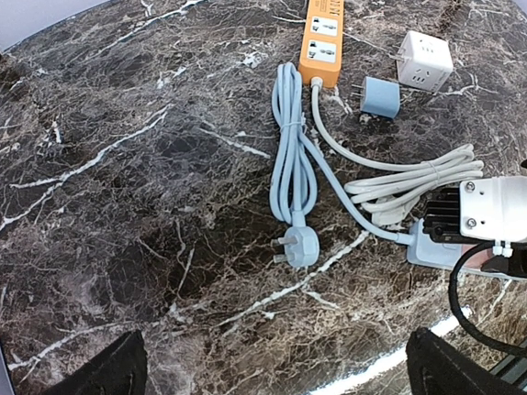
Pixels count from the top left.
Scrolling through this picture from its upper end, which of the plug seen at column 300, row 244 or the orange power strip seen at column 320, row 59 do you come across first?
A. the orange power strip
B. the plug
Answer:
A.
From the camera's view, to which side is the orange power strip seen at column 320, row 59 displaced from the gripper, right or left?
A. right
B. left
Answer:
A.
